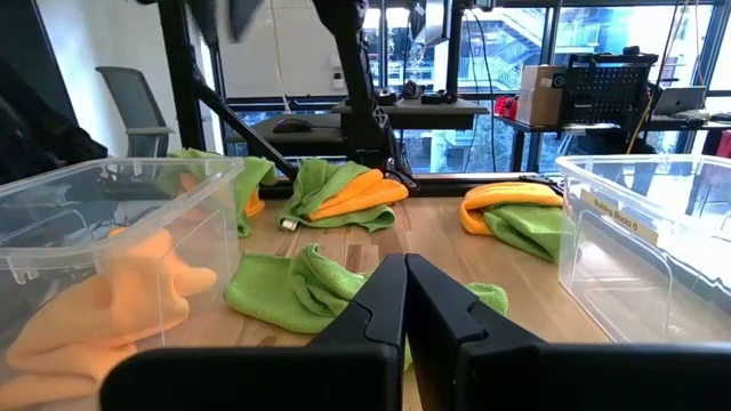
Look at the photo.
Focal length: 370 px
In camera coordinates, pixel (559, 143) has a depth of 273.4 centimetres.
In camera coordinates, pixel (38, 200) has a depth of 35.0 centimetres.
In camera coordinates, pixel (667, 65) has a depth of 292.9 centimetres.
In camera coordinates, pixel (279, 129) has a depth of 117.5 centimetres.
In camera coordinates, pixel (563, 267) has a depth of 43.8 centimetres.
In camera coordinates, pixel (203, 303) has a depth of 38.4 centimetres.
